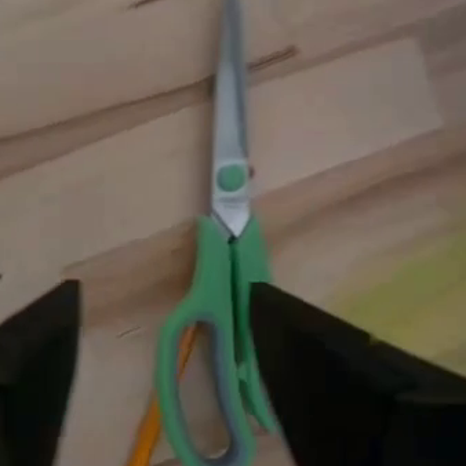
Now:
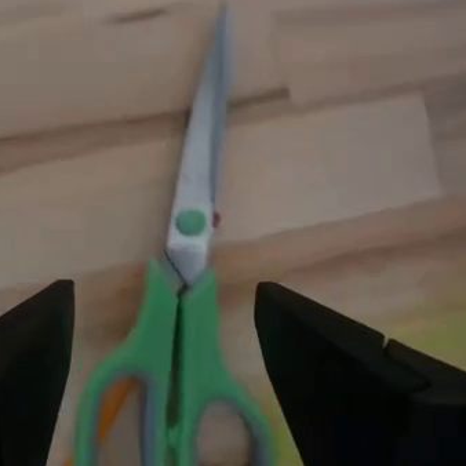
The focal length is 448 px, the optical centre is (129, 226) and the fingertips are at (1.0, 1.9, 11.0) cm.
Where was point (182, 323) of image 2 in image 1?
[237, 267]
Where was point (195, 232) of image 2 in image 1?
[235, 187]
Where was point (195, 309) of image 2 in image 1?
[246, 253]
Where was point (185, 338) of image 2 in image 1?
[241, 281]
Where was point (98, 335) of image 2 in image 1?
[158, 293]
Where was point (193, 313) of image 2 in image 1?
[245, 257]
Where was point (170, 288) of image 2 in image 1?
[221, 238]
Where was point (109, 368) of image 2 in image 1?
[179, 317]
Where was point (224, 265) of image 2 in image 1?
[265, 211]
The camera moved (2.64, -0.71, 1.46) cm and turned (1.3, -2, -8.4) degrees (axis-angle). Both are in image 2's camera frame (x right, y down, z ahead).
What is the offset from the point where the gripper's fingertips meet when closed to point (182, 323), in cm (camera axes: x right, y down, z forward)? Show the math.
In image 1: (237, 267)
Lens distortion: small
With the camera's turn undone = (237, 267) rotated by (-1.3, 2, 8.4) degrees = (246, 294)
Parallax in x = 246 - 182 = 64 px
Pixels from centre = 246 - 129 = 117 px
Depth = (focal length · move right - pixels from centre · move ahead) / parallax = (448 · 2.64 - 117 · 1.46) / 64 = (1182.72 - 170.82) / 64 = 1011.9 / 64 = 15.8 cm
Right of the camera = (x - centre x) · depth / focal length = (182 - 129) · 15.8 / 448 = 1.9 cm
Down from the camera = (y - centre y) · depth / focal length = (323 - 226) · 15.8 / 448 = 3.4 cm
From the fingertips = (right, down, depth) - fingertips = (1.9, 3.4, 15.8) - (1.0, 1.9, 11.0) = (0.9, 1.5, 4.8) cm
Would closing now pinch that exact spot? no
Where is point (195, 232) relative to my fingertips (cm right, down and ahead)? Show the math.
In image 1: (235, 187)
Lens distortion: small
With the camera's turn undone = (235, 187) rotated by (-1.3, 2, 8.4) degrees = (255, 214)
Parallax in x = 255 - 195 = 60 px
Pixels from centre = 255 - 129 = 126 px
Depth = (focal length · move right - pixels from centre · move ahead) / parallax = (448 · 2.64 - 126 · 1.46) / 60 = (1182.72 - 183.96) / 60 = 998.76 / 60 = 16.6 cm
Right of the camera = (x - centre x) · depth / focal length = (195 - 129) · 16.6 / 448 = 2.4 cm
Down from the camera = (y - centre y) · depth / focal length = (232 - 226) · 16.6 / 448 = 0.2 cm
From the fingertips = (right, down, depth) - fingertips = (2.4, 0.2, 16.6) - (1.0, 1.9, 11.0) = (1.4, -1.7, 5.6) cm
Would closing now pinch that exact spot? no
